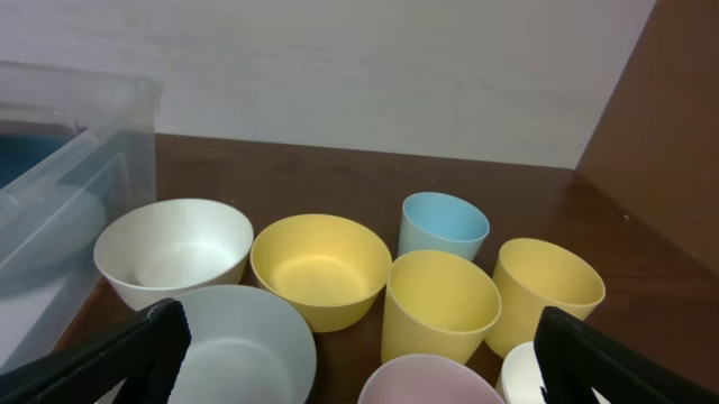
Prompt: Find the left/right offset of the yellow bowl at (320, 258) relative to the tips of the gripper. (Unit: millimeters) No need to be exact. Use signs: + is right.
Response: -37

Prompt: What's the left-right and up-down distance between where the gripper is pointing and the container at (85, 111)? (Unit: millimeters) No need to be exact. Count right and down as positive.
Response: [-266, -4]

Prompt: Question for the scene: gripper goes 200 millimetres ahead in its facing direction — is the container at (85, 111) still beyond it?
Response: Yes

Prompt: Please say distance from gripper finger tip until the yellow cup at (443, 302). (Unit: millimeters) No need to be exact.
Response: 204

